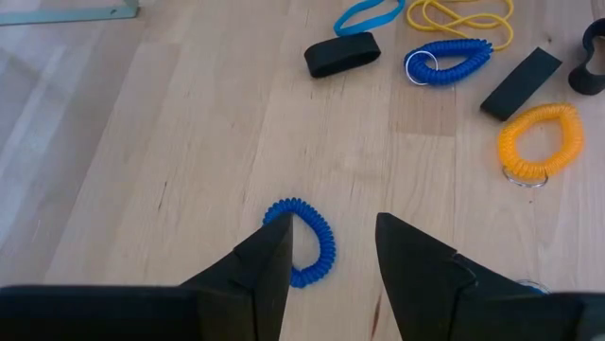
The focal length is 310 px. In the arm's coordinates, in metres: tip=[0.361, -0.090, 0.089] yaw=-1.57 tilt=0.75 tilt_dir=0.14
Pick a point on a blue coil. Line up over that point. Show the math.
Blue coil: at (305, 276)
Spot straight below the gripper: (340, 259)
Offset right in the image ≈ -0.022 m
Offset up in the image ≈ -0.011 m
Image right, in the arm's axes = (cos(yaw), sin(yaw)) = (cos(-1.57), sin(-1.57)) = (0.001, -1.000)
Image up, in the arm's axes = (-sin(yaw), cos(yaw)) = (1.000, 0.001)
Move = offset right * image right + offset up * image up = -0.022 * (0.001, -1.000) + (-0.011) * (1.000, 0.001) = (-0.011, 0.022) m
Target = tip + move = (0.361, -0.090) + (-0.011, 0.022) = (0.350, -0.068) m
Length of the move = sqrt((-0.011)^2 + 0.022^2) = 0.025 m
Already lined up (within 0.02 m)? 0.025 >= 0.02, so no
